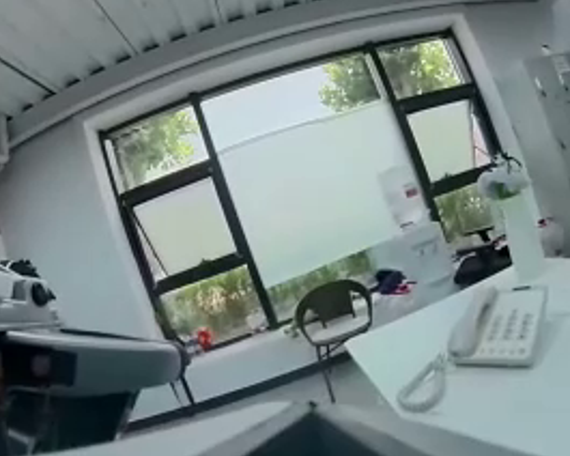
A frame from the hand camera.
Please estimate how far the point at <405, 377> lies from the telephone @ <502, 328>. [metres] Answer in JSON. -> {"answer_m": 0.21}
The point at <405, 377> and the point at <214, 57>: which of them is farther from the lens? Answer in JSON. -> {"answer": "point at <214, 57>"}
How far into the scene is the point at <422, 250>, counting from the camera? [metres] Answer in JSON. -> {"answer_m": 2.16}
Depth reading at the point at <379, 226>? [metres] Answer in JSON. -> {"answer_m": 2.81}
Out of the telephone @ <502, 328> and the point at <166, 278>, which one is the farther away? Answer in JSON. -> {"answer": "point at <166, 278>"}
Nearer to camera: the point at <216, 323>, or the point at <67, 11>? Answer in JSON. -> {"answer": "point at <67, 11>"}
